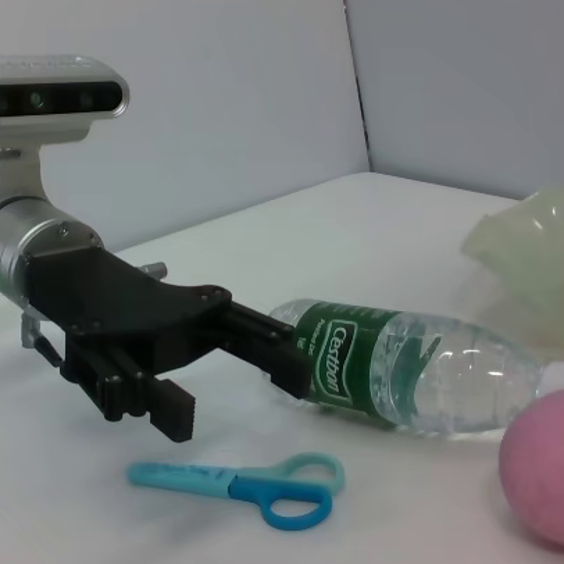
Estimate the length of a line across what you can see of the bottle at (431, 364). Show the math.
True size ≈ 5.9 cm
Edges: (422, 430), (438, 317)
Apparent size = √((438 - 422)² + (430 - 317)²) = 114 px
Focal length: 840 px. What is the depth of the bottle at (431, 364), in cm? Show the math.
Depth = focal length · true size / apparent size = 840 · 5.9 / 114 = 43.5 cm
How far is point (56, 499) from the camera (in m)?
0.472
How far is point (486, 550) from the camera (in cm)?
35.5
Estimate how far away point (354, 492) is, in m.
0.414
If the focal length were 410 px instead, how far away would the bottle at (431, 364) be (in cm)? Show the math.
Depth = focal length · true size / apparent size = 410 · 5.9 / 114 = 21.2 cm
